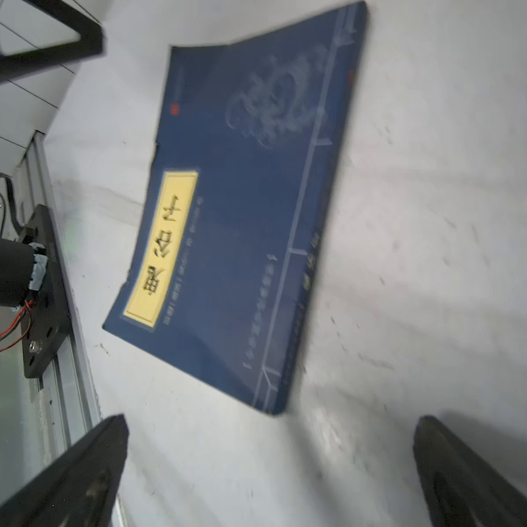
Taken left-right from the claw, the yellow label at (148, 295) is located 76 mm to the left.
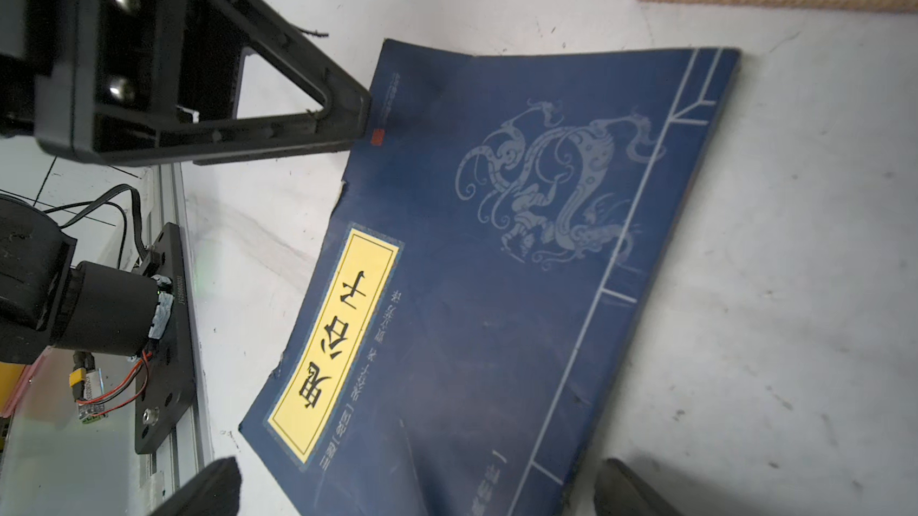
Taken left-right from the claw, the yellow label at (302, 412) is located 55 mm to the left.
